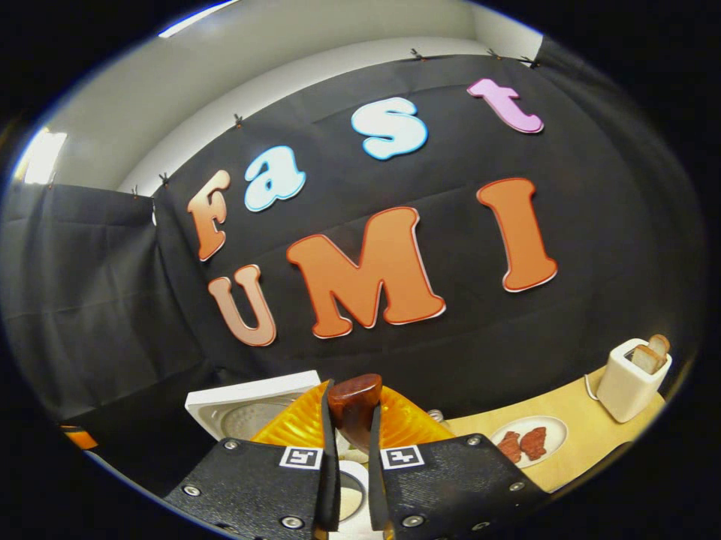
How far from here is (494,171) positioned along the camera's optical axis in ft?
1.599

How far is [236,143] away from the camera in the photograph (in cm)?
69.9

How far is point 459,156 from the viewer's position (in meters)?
0.508

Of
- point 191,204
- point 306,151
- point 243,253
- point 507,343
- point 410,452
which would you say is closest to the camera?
point 410,452

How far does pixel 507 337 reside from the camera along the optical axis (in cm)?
51.0

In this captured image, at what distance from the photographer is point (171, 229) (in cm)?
83.0

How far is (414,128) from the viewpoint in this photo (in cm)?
52.8

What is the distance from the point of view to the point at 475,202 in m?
0.510

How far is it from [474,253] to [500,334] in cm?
24.2

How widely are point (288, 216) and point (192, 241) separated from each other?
0.490 m

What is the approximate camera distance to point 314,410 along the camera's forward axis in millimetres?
88

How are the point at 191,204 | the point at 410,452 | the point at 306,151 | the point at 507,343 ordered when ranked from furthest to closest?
the point at 191,204 → the point at 306,151 → the point at 507,343 → the point at 410,452

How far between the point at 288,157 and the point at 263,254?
0.354 m

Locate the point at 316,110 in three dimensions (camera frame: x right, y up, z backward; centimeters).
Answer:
(-13.2, 58.4, -60.3)

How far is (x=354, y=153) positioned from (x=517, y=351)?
0.741 m

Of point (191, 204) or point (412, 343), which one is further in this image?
point (191, 204)

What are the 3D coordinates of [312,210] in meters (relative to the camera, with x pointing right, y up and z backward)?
(-0.130, 0.185, -0.626)

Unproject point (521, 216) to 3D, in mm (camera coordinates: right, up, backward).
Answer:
(396, 151, -480)

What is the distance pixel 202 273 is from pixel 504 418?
3.778ft

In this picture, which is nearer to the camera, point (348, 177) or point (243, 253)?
point (348, 177)

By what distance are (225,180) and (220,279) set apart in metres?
0.413

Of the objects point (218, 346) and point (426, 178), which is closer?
point (426, 178)

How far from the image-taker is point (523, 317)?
49.5cm
